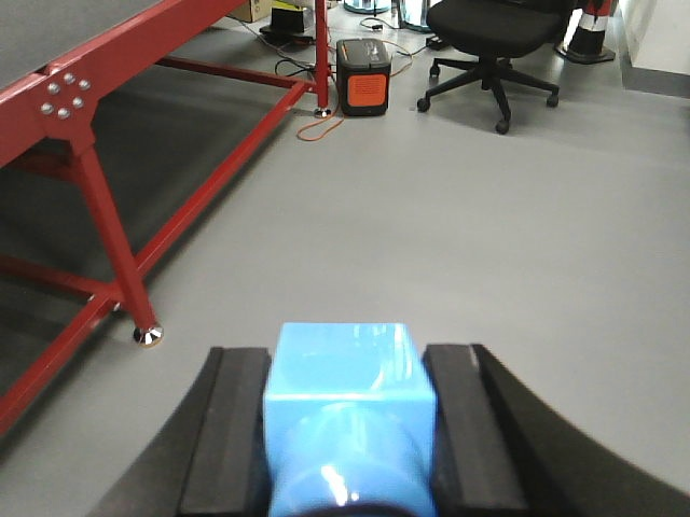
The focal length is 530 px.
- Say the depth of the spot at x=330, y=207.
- approx. 6.4 feet
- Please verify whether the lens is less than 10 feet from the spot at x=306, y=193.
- yes
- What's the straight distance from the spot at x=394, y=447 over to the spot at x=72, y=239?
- approx. 6.3 feet
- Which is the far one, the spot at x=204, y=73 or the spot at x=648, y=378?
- the spot at x=204, y=73
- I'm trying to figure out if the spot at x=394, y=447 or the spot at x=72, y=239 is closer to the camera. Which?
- the spot at x=394, y=447
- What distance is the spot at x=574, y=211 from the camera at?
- approx. 6.4 feet
